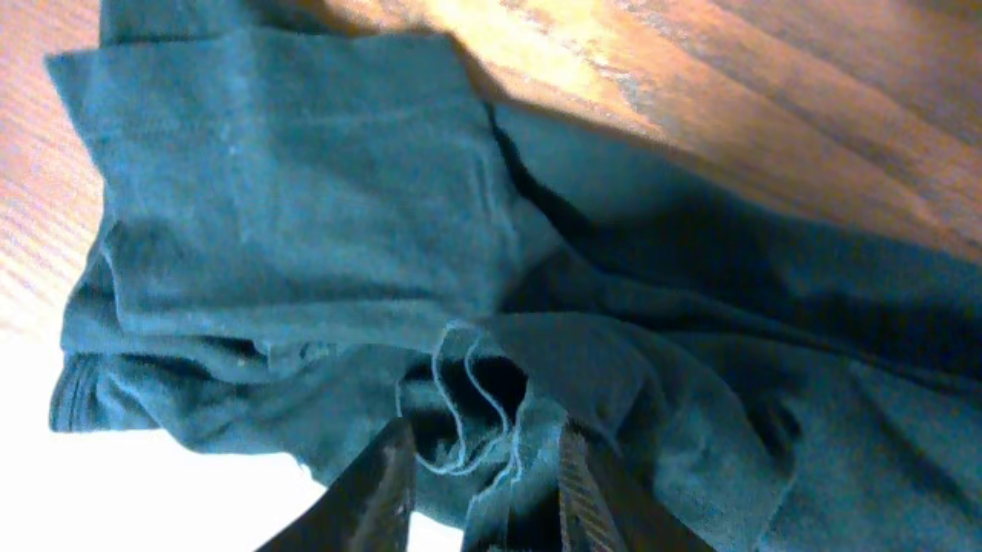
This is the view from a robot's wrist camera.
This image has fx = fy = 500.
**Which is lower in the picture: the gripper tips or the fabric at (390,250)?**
The gripper tips.

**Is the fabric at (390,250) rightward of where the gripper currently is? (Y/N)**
N

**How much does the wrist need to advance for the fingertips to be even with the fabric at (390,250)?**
Approx. 58 mm.

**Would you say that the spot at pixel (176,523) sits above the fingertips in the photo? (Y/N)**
N.

